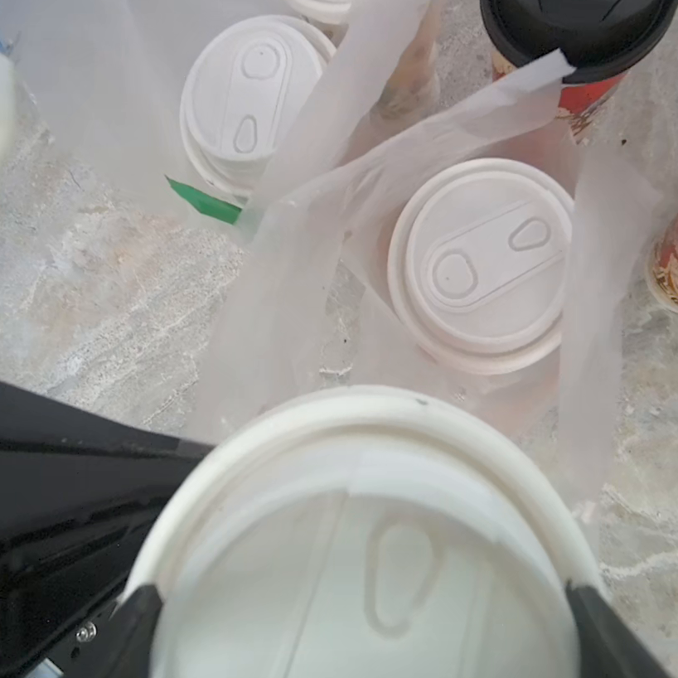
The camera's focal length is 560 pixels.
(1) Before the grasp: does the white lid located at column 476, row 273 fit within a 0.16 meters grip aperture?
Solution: yep
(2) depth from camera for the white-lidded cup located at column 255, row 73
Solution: The camera is 272 millimeters from the white-lidded cup located at column 255, row 73.
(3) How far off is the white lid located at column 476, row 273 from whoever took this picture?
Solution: About 247 millimeters.
